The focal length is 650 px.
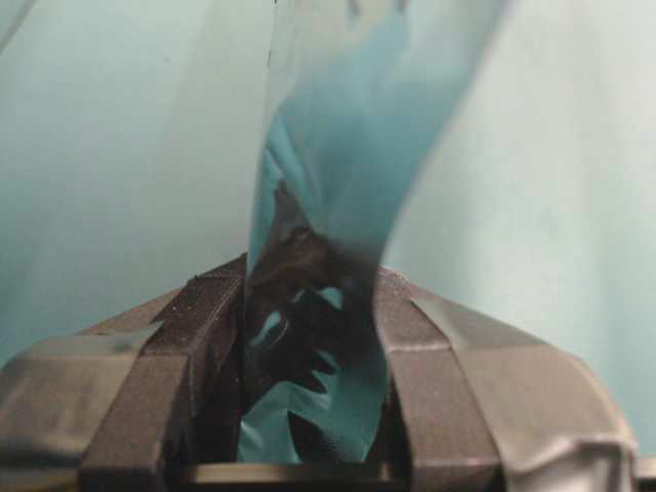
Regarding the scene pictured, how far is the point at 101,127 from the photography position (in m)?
0.200

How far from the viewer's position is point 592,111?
23.7 cm

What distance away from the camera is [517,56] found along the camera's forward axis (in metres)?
0.248

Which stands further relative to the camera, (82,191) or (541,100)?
(541,100)

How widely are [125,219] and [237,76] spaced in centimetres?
6.7

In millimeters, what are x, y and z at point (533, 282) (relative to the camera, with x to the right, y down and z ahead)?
(64, 12, 193)

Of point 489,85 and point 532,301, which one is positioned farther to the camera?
point 489,85

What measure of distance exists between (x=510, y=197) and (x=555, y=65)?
0.072m

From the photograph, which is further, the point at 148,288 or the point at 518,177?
the point at 518,177

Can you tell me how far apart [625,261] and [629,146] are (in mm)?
51

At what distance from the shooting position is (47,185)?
0.186 meters

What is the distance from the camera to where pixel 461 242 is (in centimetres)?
19.7

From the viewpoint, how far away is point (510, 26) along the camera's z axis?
0.256m

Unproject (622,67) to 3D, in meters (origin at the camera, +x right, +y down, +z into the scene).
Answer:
(0.120, -0.068, 0.254)

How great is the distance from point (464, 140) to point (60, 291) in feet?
0.443

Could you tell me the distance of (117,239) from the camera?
0.180m

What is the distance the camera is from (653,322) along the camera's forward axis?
192mm

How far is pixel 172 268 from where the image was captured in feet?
0.586

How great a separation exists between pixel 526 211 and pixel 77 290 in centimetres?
13.6

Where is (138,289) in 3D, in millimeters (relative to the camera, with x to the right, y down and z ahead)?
(-47, 13, 174)
